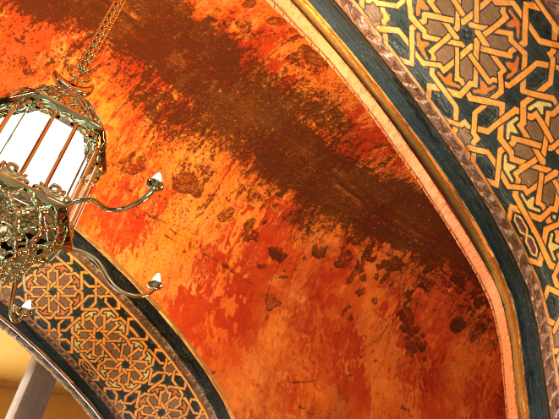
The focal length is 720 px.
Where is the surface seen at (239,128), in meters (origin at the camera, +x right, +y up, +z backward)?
(-0.26, 0.55, -5.28)

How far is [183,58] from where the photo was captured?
504cm

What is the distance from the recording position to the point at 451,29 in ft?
10.6

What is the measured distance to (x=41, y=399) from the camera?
24.5 ft

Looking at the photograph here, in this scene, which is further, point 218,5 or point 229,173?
point 229,173

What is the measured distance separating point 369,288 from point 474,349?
1251mm

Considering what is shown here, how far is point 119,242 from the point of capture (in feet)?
16.2

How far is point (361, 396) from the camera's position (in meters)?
5.38

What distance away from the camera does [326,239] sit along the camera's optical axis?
5.64 metres

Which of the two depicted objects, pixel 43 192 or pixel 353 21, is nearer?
pixel 43 192

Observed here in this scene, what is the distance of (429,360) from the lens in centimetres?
599

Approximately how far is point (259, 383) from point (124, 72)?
214 cm

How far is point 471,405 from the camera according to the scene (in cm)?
605

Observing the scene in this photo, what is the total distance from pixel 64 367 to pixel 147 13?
7.98ft

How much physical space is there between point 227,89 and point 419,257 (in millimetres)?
2008

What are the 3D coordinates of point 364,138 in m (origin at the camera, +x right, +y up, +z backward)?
(0.59, 0.52, -5.35)

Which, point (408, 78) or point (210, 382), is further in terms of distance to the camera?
point (210, 382)

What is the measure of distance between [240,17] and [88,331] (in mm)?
2242

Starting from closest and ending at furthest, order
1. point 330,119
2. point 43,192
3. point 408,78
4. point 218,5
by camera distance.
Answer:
1. point 43,192
2. point 408,78
3. point 218,5
4. point 330,119

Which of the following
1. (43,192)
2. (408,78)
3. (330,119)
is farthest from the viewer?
(330,119)

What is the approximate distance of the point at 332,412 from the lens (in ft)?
16.9

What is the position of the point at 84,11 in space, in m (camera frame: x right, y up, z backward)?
(-1.10, 1.16, -4.87)

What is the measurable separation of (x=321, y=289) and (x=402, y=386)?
40.5 inches
